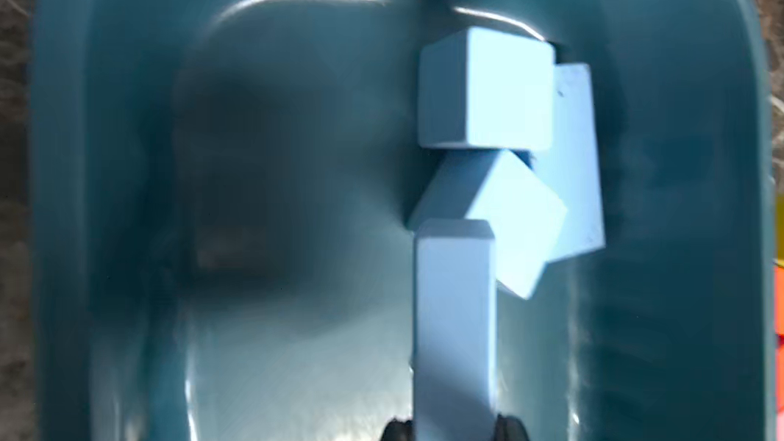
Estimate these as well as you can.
Input: When you look at this photo, can you tell me which of the two, the blue block seen at (487, 87) or the held blue brick seen at (456, 328), is positioned farther away from the camera that took it? Answer in a sentence.
Output: Of the blue block seen at (487, 87) and the held blue brick seen at (456, 328), the one sitting further away is the blue block.
Input: For a 5.1 centimetres opening, is the blue block seen at (487, 87) narrow enough? (Y/N)
Output: Y
